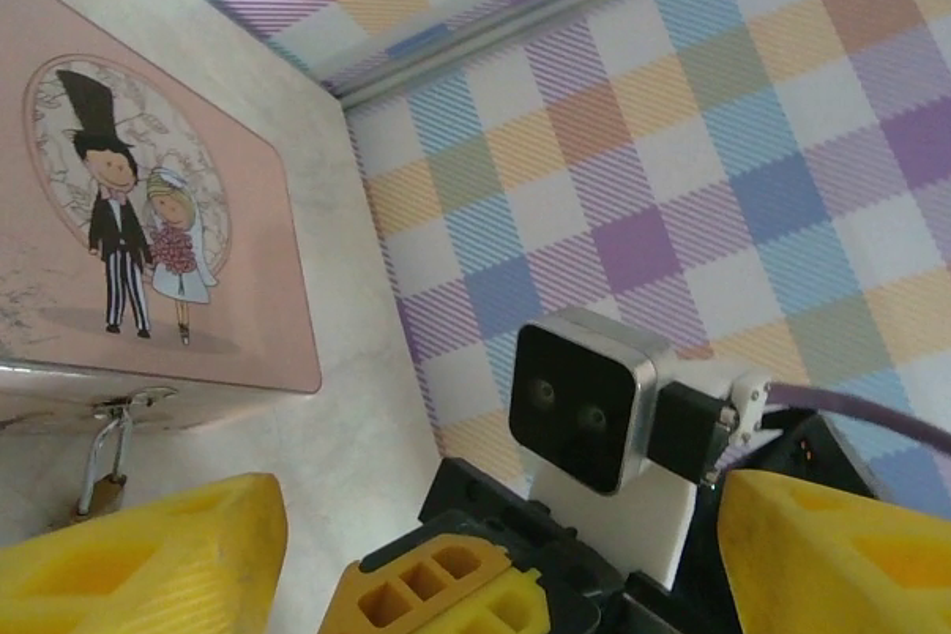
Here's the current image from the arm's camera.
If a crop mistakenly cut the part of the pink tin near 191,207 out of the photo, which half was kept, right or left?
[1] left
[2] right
[2] right
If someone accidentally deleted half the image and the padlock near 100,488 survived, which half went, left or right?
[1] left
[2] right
[2] right
